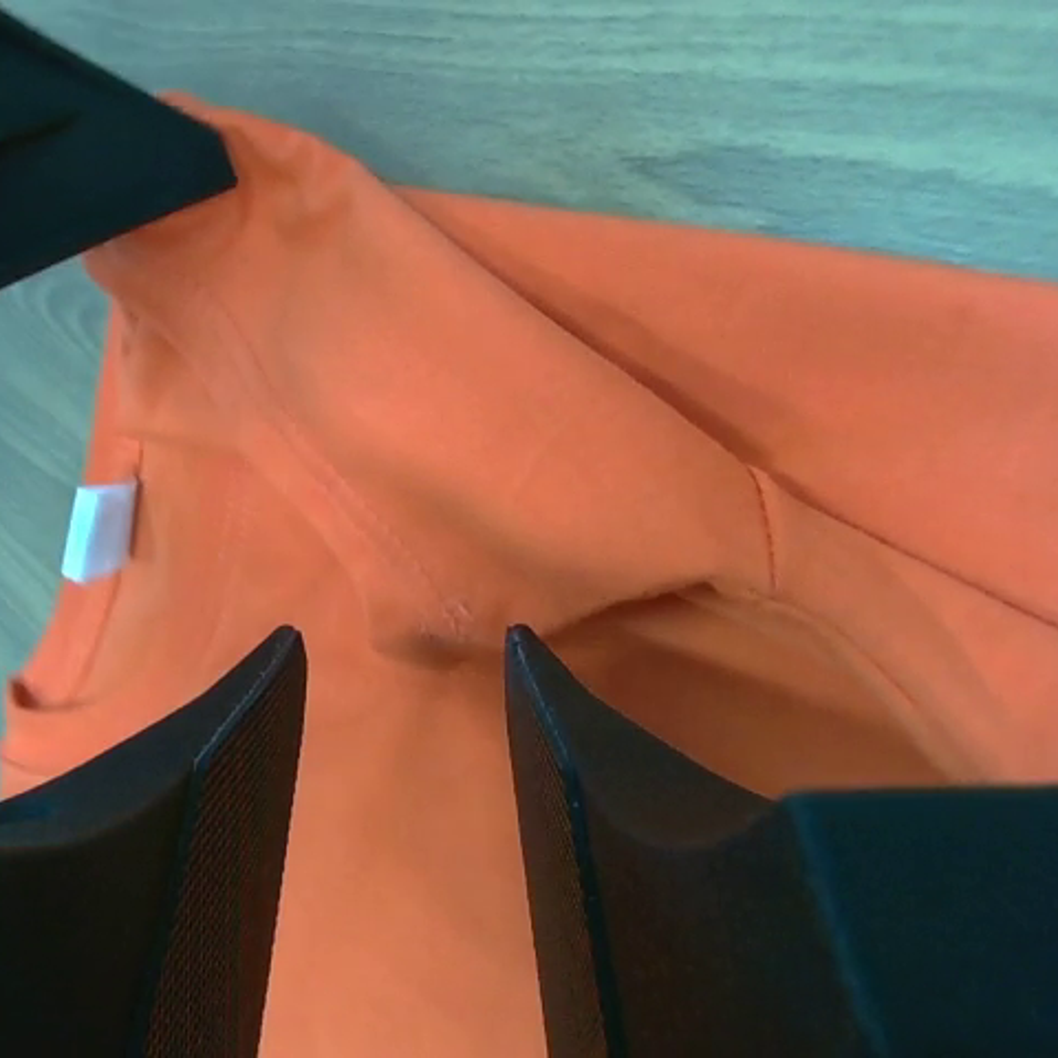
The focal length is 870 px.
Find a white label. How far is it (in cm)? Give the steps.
Pixel: (104, 508)
Endpoints: (92, 580), (107, 486)
Size in the image = √((107 - 92)² + (580 - 486)²) = 95 px
True size ≈ 2.8 cm
Depth = focal length · true size / size in the image = 870 · 2.8 / 95 = 25.6 cm
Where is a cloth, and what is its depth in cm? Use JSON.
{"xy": [397, 452], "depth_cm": 16.4}
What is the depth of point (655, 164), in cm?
15.6
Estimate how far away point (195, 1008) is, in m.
0.083
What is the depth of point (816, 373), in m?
0.137
